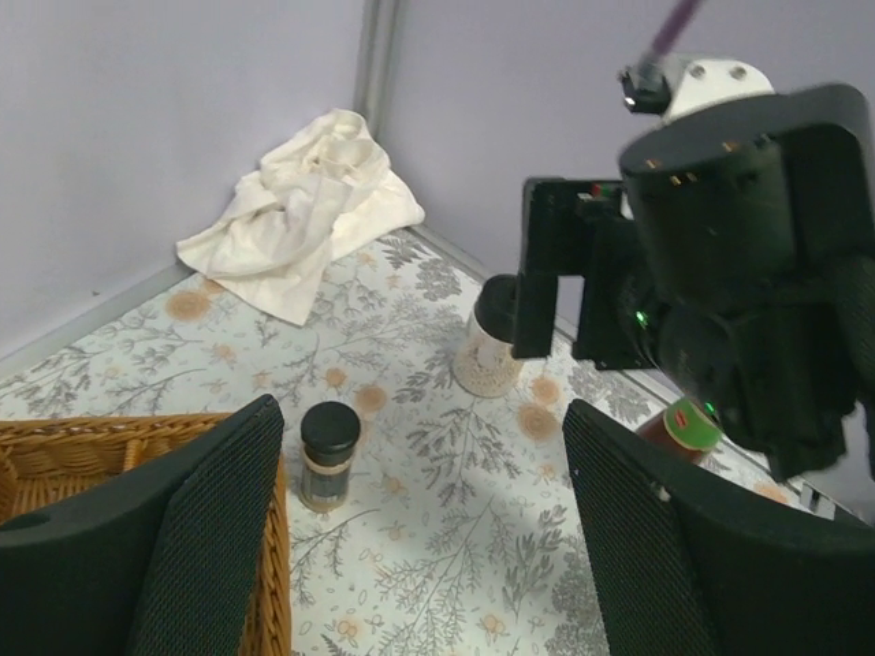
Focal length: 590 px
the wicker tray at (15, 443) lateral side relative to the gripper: left
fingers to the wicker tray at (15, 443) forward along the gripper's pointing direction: 12 cm
